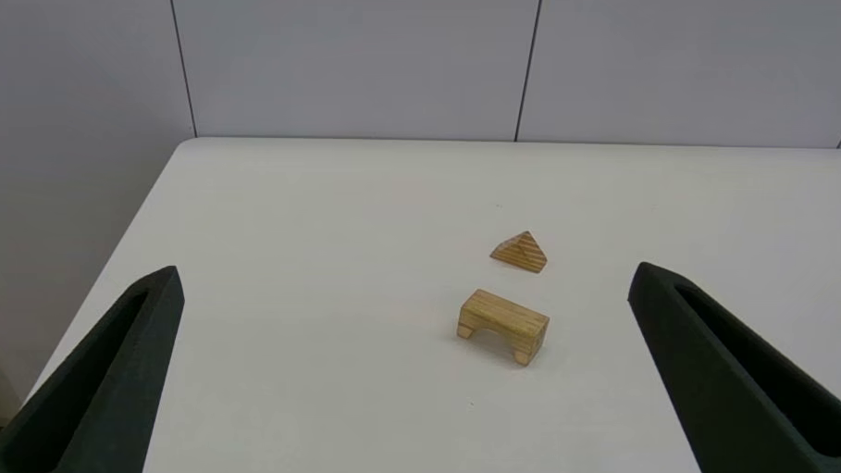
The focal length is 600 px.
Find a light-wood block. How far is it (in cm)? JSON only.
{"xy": [492, 313], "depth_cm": 44.6}
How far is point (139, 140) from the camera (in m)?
0.73
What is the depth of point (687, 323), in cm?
10.1
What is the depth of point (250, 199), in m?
0.62
